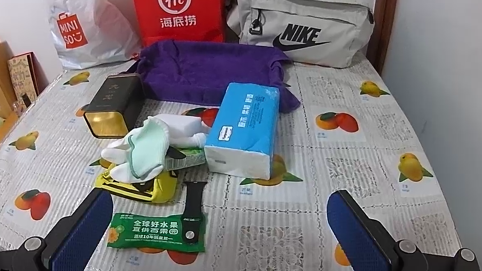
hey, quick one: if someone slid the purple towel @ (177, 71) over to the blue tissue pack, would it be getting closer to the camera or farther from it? Closer.
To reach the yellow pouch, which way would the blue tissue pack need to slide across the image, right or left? Left.
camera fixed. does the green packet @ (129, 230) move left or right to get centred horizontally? Right.
